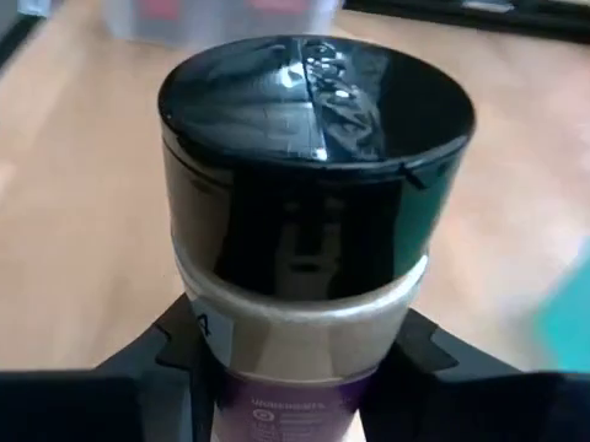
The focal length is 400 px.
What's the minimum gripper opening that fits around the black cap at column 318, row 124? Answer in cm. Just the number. 3.8
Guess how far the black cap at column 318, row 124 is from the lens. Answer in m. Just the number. 0.052
